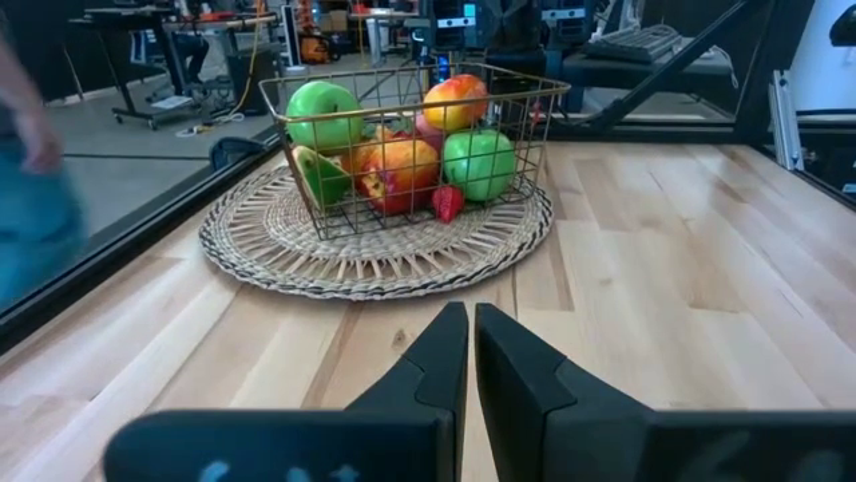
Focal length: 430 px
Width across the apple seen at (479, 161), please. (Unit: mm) about 61 millimeters
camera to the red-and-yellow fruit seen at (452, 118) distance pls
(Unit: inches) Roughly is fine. about 14 inches
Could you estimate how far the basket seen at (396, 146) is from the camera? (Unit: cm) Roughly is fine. about 36 centimeters
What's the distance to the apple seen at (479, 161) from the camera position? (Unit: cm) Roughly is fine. about 36 centimeters
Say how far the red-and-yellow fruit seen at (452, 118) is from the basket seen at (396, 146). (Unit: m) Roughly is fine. about 0.05 meters
